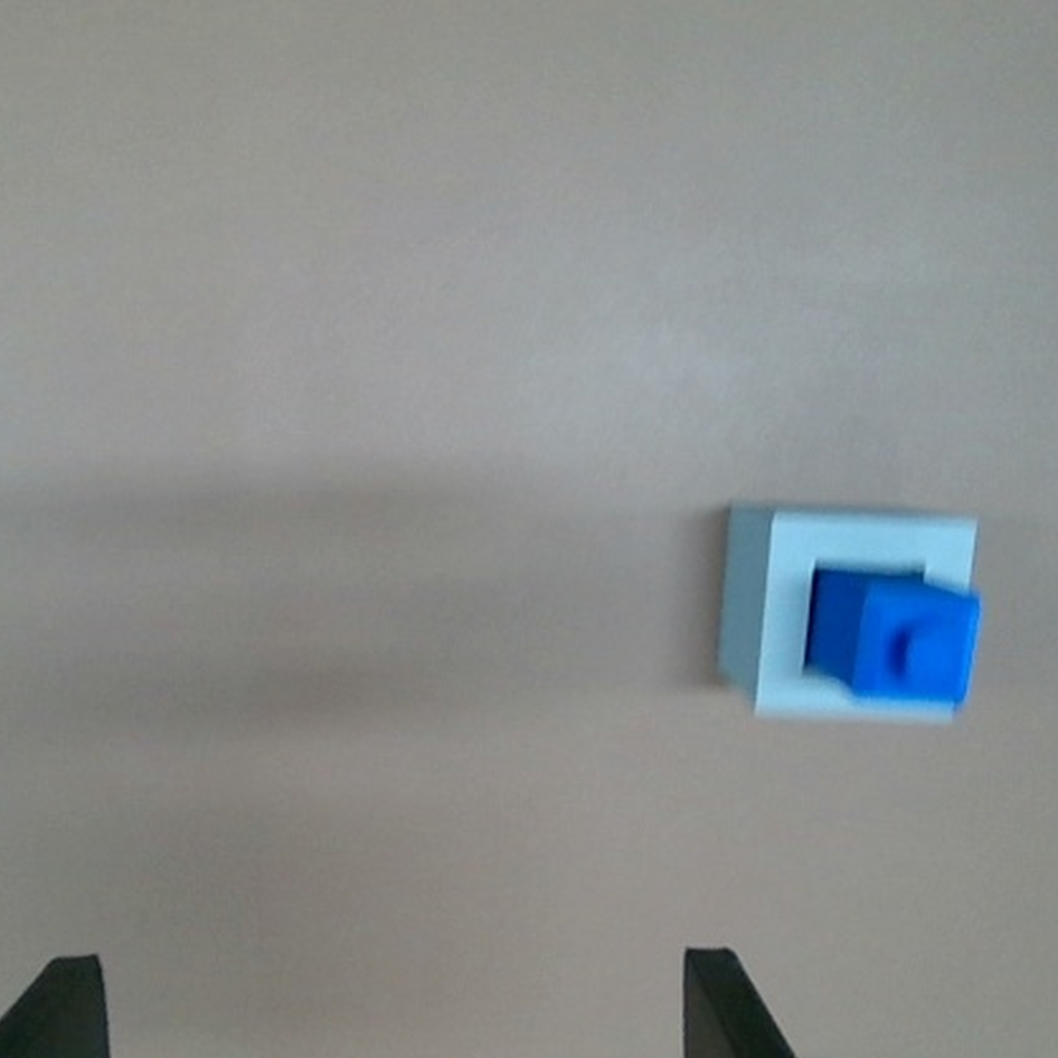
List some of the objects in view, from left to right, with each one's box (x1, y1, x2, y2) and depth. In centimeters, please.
light blue box: [718, 502, 977, 723], 44.3 cm
blue block: [807, 568, 982, 708], 38.1 cm

